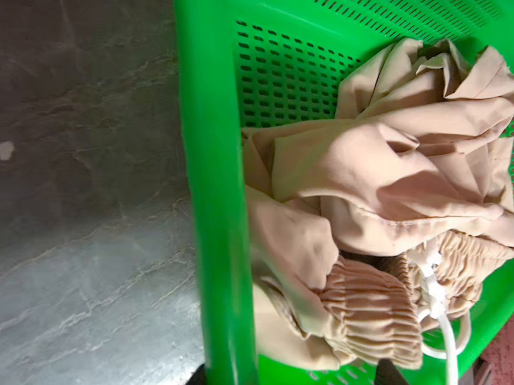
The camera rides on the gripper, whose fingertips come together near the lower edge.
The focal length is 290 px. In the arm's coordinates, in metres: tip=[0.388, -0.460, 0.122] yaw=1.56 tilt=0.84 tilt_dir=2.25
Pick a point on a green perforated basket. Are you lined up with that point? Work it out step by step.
Green perforated basket: at (283, 18)
Going straight down, the gripper lands at: (180, 308)
Offset right in the picture ≈ 0.064 m
Offset up in the picture ≈ 0.179 m
Picture right, in the arm's axes = (cos(yaw), sin(yaw)) = (cos(1.56), sin(1.56)) = (0.011, 1.000)
Picture up, in the arm's axes = (-sin(yaw), cos(yaw)) = (-1.000, 0.011)
Move = offset right × picture right + offset up × picture up = 0.064 × (0.011, 1.000) + 0.179 × (-1.000, 0.011) = (-0.178, 0.066) m
New position = tip + move = (0.388, -0.460) + (-0.178, 0.066) = (0.210, -0.394) m
Length of the move = √((-0.178)² + 0.066²) = 0.190 m
Lined up (within 0.02 m)? 0.190 ≥ 0.02, so no
